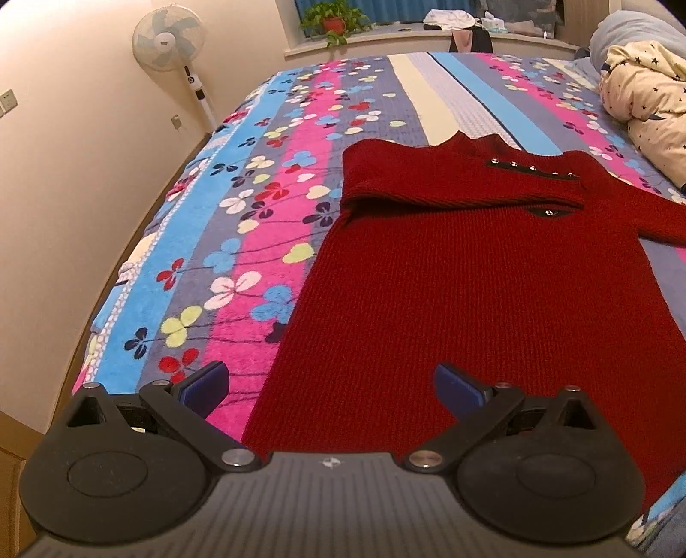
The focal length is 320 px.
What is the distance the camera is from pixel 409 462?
2.32 inches

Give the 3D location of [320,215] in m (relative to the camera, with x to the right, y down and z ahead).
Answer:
(-0.022, -0.113, 0.494)

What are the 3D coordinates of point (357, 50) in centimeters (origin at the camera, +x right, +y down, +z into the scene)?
(14.3, -144.3, 155.3)

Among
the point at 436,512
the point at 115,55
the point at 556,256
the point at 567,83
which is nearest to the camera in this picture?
the point at 436,512

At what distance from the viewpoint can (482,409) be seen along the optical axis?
79 mm

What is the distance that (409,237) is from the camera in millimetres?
408

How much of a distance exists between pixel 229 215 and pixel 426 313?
395 mm

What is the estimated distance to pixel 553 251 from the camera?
342 millimetres

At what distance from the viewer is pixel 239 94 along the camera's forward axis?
176.0 centimetres

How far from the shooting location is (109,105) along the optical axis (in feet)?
3.729

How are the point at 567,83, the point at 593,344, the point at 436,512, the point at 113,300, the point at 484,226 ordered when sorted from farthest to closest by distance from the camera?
the point at 567,83 → the point at 113,300 → the point at 484,226 → the point at 593,344 → the point at 436,512

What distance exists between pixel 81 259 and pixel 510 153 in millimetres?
1572

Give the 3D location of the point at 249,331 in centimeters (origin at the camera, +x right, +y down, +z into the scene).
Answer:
(-10.3, 5.3, 37.8)

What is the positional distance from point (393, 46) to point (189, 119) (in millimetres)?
1412

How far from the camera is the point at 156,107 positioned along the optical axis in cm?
148.5

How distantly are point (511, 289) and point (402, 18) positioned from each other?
2.508 meters

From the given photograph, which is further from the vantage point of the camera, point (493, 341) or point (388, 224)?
point (388, 224)

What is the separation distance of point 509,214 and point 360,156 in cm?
25.5

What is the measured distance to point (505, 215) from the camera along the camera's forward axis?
0.399 metres

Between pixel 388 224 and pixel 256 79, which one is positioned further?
pixel 256 79

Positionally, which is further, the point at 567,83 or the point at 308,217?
the point at 567,83

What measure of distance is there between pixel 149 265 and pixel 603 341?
0.685 meters

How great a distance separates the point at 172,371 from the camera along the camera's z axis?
1.172ft
